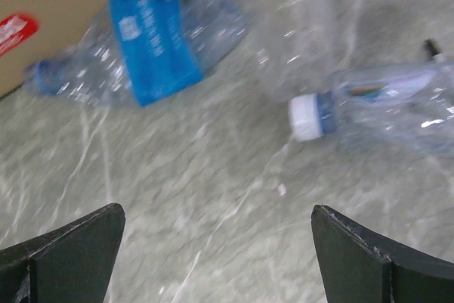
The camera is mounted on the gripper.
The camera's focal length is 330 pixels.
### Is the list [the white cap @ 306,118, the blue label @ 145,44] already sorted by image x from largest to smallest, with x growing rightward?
yes

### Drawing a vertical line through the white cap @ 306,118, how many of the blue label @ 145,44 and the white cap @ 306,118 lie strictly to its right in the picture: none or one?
none

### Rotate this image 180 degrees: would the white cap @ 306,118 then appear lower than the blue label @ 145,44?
no

